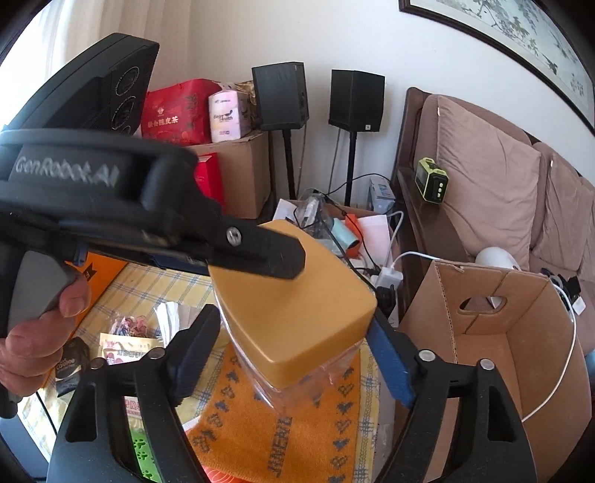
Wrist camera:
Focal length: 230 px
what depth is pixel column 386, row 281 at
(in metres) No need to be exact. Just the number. 0.47
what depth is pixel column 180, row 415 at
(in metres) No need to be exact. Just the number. 0.14
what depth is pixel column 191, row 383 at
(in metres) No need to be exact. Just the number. 0.07
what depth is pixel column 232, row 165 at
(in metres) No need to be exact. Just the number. 0.63
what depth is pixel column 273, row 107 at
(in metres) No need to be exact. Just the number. 0.61
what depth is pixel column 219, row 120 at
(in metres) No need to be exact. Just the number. 0.60
